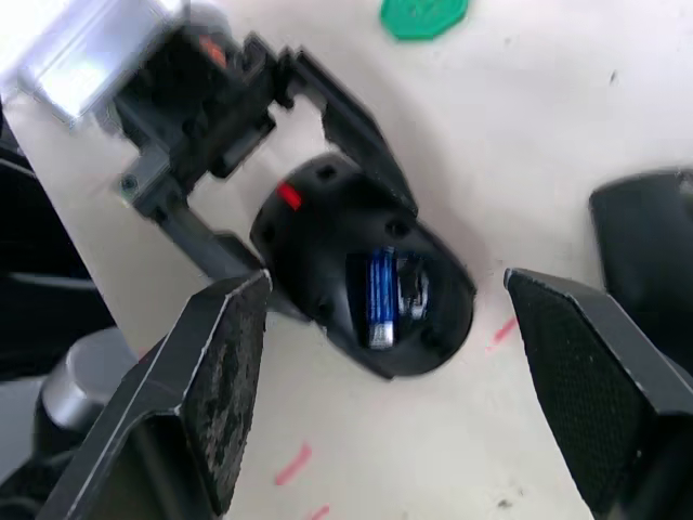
farther object (the point at x=356, y=213 | the point at x=405, y=68): point at x=405, y=68
the point at x=214, y=323 depth value (cm): 6.8
3D dist the point at x=231, y=309 to the point at x=383, y=163 (cm): 11.5
the point at x=383, y=163 distance from lens (cm): 17.3
depth difference (the point at x=558, y=198 farther than the point at x=255, y=311) (cm): 8.4
lens-to-point at x=231, y=309 distance (cm): 7.5
d(the point at x=255, y=311, the point at x=558, y=198) (cm): 14.1
measured distance the point at x=214, y=323 to the point at x=356, y=213 (cm): 10.7
